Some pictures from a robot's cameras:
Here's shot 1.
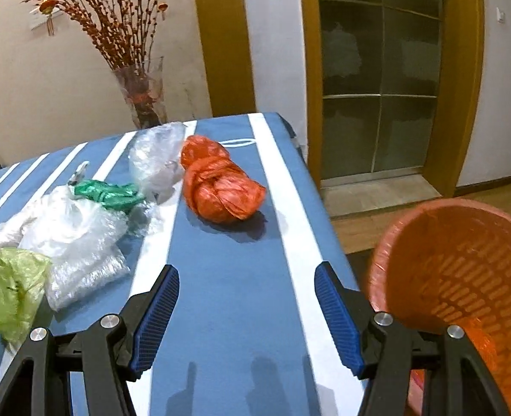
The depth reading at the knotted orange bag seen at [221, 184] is 238 millimetres.
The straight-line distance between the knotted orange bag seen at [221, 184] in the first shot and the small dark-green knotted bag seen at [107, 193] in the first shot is 130 millimetres.
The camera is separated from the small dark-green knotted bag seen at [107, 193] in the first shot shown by 255 millimetres.
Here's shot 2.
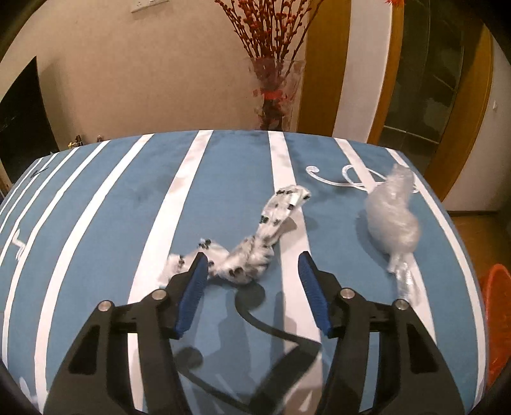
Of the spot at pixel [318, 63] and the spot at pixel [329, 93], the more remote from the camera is the spot at pixel [329, 93].
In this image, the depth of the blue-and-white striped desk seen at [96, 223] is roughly 187 millimetres.
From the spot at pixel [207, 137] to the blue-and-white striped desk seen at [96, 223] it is 234 millimetres.
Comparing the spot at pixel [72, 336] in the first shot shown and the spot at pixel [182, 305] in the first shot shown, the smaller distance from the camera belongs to the spot at pixel [72, 336] in the first shot shown.
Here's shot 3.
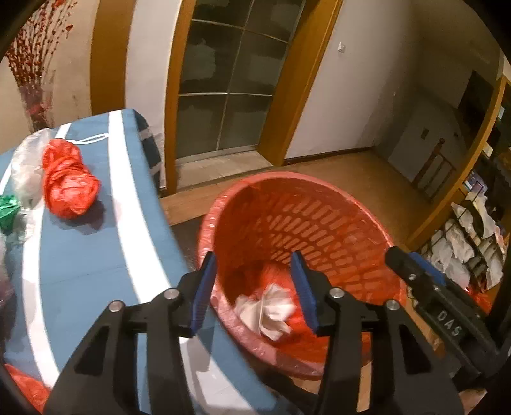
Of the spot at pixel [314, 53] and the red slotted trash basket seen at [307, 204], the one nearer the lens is the red slotted trash basket seen at [307, 204].
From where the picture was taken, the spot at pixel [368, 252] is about 281 millimetres away.
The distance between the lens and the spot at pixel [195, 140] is 1359 millimetres.
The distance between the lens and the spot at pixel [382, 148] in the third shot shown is 3234 millimetres.
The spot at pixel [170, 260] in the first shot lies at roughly 218 millimetres from the camera.
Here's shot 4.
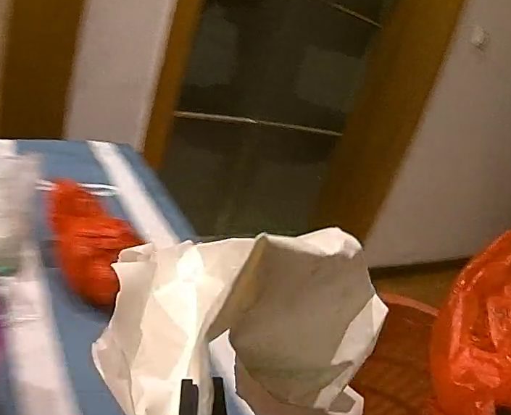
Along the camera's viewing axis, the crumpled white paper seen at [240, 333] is 120 millimetres out.
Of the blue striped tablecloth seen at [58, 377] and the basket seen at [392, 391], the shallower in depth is the blue striped tablecloth.
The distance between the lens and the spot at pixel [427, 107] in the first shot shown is 1284 millimetres.
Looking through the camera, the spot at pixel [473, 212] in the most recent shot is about 2295 millimetres away.
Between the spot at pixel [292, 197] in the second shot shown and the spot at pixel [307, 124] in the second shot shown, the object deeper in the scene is the spot at pixel [307, 124] in the second shot shown.
